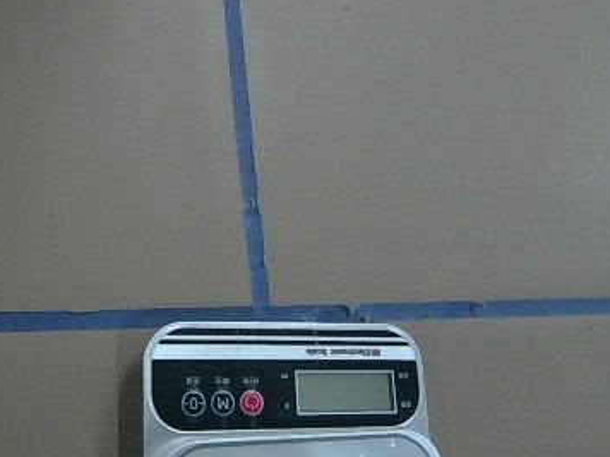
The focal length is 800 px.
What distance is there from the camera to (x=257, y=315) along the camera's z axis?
1.394 ft

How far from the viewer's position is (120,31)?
1.423ft

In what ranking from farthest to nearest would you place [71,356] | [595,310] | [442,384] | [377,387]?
[595,310]
[442,384]
[377,387]
[71,356]

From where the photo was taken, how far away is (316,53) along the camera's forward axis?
0.478 metres

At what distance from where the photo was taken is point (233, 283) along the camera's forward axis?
0.424 m

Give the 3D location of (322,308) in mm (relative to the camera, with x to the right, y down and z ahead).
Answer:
(9, 44, 440)

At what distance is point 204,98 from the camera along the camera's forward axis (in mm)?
443

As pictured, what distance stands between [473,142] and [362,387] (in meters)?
0.179

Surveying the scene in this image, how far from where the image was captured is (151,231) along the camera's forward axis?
1.357ft

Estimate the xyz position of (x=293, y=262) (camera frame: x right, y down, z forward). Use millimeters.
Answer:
(-6, 19, 440)

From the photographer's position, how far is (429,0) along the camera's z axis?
20.45 inches

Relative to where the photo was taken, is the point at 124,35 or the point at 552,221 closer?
the point at 124,35

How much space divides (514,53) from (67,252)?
0.318 meters

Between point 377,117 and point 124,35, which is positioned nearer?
point 124,35

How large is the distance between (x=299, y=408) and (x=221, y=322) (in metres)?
0.059

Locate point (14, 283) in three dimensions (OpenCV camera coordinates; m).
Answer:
(-0.143, 0.027, 0.381)

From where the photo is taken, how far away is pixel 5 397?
367mm

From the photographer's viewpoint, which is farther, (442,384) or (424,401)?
(442,384)

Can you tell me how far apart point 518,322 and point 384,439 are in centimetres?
13.3

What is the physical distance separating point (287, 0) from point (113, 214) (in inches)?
6.81

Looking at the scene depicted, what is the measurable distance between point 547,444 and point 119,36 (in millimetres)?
333

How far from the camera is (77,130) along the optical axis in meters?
0.411

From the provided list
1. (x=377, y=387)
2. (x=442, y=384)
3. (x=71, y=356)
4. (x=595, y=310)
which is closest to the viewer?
(x=71, y=356)
